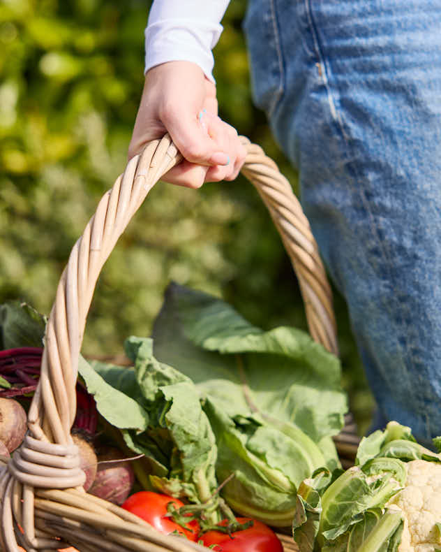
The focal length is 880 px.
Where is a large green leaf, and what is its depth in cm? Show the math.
Pixel: (250, 363)
Edge pixels: (158, 316), (344, 412)
Apparent size = sqrt((344 - 158)^2 + (412 - 316)^2) = 209 px
Physical size: about 24.7 cm
Distance from the camera = focal length * physical size / apparent size = 880 * 24.7 / 209 = 104.0 cm
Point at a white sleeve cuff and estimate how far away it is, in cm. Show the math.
Pixel: (181, 43)
Edge pixels: (145, 42), (215, 44)
Apparent size = sqrt((215 - 145)^2 + (44 - 42)^2) = 70 px
Physical size: about 6.8 cm
Distance from the camera = focal length * physical size / apparent size = 880 * 6.8 / 70 = 85.5 cm
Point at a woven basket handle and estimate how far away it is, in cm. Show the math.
Pixel: (101, 246)
Edge pixels: (45, 344), (292, 191)
Apparent size = sqrt((292 - 45)^2 + (344 - 191)^2) = 291 px
Physical size: about 25.6 cm
Distance from the camera = focal length * physical size / apparent size = 880 * 25.6 / 291 = 77.4 cm
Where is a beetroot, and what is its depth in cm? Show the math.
Pixel: (86, 458)
Edge pixels: (80, 432), (89, 488)
Apparent size = sqrt((89 - 80)^2 + (488 - 432)^2) = 57 px
Physical size: about 5.5 cm
Distance from the camera = focal length * physical size / apparent size = 880 * 5.5 / 57 = 84.9 cm
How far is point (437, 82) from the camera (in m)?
0.922
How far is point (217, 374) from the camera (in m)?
1.048
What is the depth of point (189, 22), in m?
0.852
